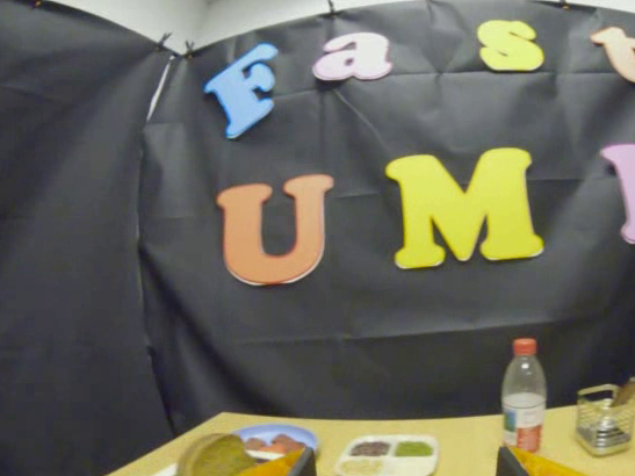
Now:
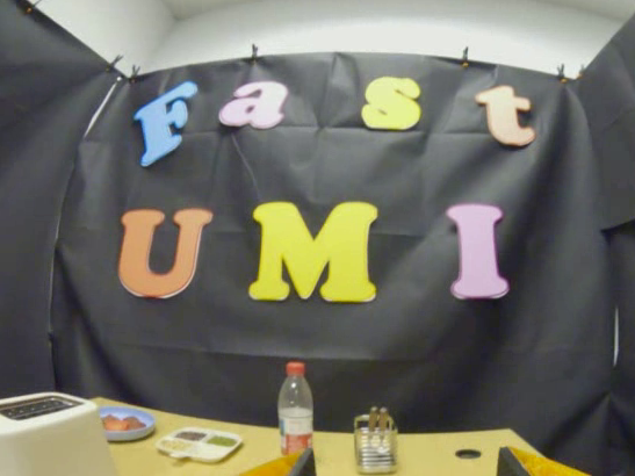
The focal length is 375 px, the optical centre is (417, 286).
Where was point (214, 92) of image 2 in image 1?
[297, 51]
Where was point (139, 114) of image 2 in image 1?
[211, 85]
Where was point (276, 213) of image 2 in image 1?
[414, 167]
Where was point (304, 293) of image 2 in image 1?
[463, 254]
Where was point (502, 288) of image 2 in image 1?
out of view
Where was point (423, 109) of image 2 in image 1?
[543, 50]
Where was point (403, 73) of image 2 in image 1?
[509, 16]
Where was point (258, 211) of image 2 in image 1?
[391, 168]
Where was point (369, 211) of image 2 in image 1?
[521, 156]
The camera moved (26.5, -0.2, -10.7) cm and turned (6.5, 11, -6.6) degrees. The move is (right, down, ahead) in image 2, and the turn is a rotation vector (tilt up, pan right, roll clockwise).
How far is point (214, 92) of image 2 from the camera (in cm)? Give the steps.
Match in image 1: (297, 51)
Lens distortion: too large to triangulate
Estimated depth ≈ 103.0 cm
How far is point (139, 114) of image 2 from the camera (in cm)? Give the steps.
Match in image 1: (211, 85)
Lens distortion: too large to triangulate
Estimated depth ≈ 95.2 cm
